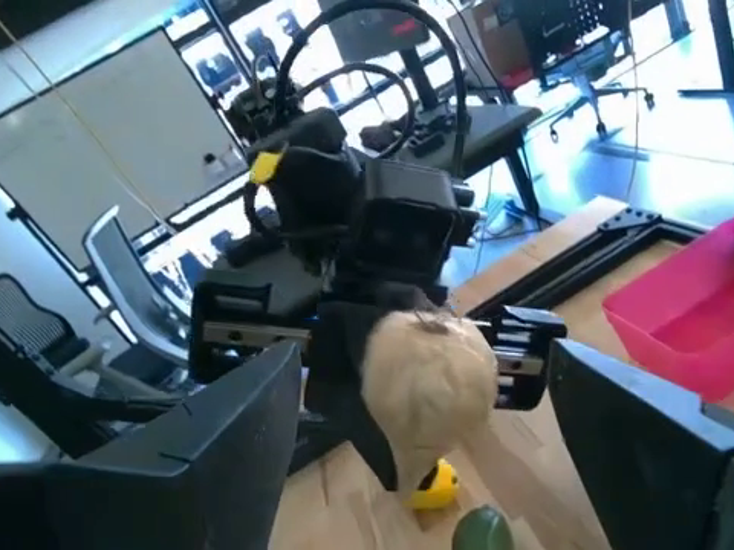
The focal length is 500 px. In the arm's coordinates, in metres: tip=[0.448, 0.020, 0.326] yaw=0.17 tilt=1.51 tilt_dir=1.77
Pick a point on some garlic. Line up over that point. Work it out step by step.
Garlic: pixel (424, 382)
Going straight down, the gripper lands: below the picture
Error right in the picture ~ -0.015 m
Error up in the picture ~ 0.038 m
Picture right, in the arm's axes = (cos(yaw), sin(yaw)) = (cos(0.17), sin(0.17)) = (0.986, 0.169)
Picture up, in the arm's axes = (-sin(yaw), cos(yaw)) = (-0.169, 0.986)
Move = error right * picture right + error up * picture up = -0.015 * (0.986, 0.169) + 0.038 * (-0.169, 0.986) = (-0.021, 0.035) m
New position = tip + move = (0.448, 0.020) + (-0.021, 0.035) = (0.427, 0.055) m
Length of the move = sqrt((-0.021)**2 + 0.035**2) = 0.041 m
Lined up already (within 0.02 m)? 0.041 >= 0.02, so no
